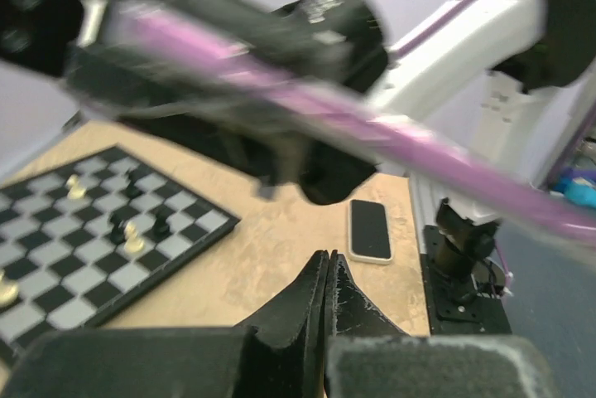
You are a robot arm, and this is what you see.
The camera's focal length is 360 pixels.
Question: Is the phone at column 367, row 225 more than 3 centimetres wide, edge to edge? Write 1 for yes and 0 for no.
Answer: 1

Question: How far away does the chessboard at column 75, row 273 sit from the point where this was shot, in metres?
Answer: From the lens, the chessboard at column 75, row 273 is about 0.454 metres away.

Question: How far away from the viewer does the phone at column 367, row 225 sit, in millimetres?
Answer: The camera is separated from the phone at column 367, row 225 by 647 millimetres.

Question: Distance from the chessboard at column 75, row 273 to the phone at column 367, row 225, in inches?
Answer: Straight-line distance, the phone at column 367, row 225 to the chessboard at column 75, row 273: 17.1 inches.

